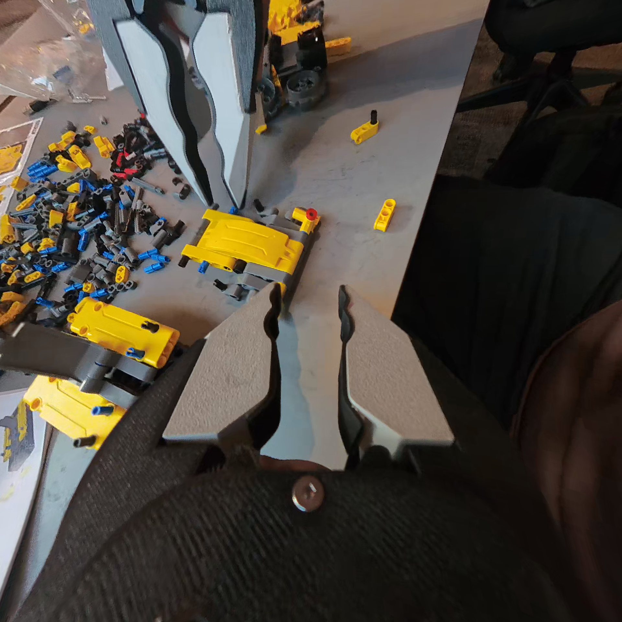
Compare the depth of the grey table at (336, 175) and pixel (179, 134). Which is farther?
grey table at (336, 175)
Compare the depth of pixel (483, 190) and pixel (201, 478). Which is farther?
pixel (483, 190)
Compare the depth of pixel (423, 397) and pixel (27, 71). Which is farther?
pixel (27, 71)
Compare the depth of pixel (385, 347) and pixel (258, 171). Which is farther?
pixel (258, 171)
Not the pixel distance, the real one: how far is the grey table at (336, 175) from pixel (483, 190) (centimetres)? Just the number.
19.1
